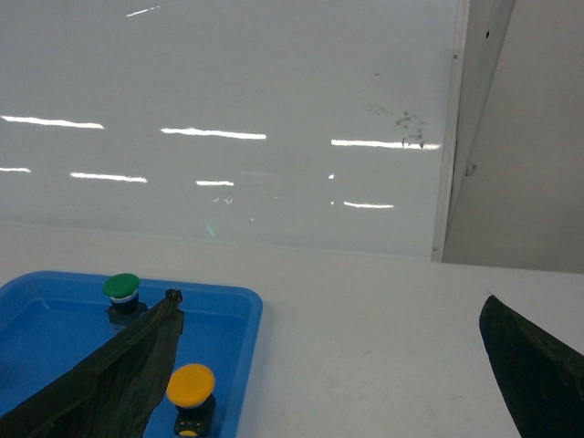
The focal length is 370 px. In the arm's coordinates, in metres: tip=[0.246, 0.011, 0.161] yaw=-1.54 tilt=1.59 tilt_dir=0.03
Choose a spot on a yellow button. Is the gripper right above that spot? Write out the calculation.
Yellow button: pixel (190, 384)
Spot straight below the gripper: below the picture
Gap right in the picture ~ -0.089 m
Gap up in the picture ~ 0.125 m
Picture right, in the arm's axes = (cos(yaw), sin(yaw)) = (cos(-1.54), sin(-1.54)) = (0.031, -1.000)
Picture up, in the arm's axes = (-sin(yaw), cos(yaw)) = (1.000, 0.031)
Move = gap right * picture right + gap up * picture up = -0.089 * (0.031, -1.000) + 0.125 * (1.000, 0.031) = (0.122, 0.093) m
Target = tip + move = (0.246, 0.011) + (0.122, 0.093) = (0.368, 0.104) m
Distance to move = sqrt(0.122**2 + 0.093**2) = 0.153 m
Lined up (within 0.02 m)? 0.153 >= 0.02, so no
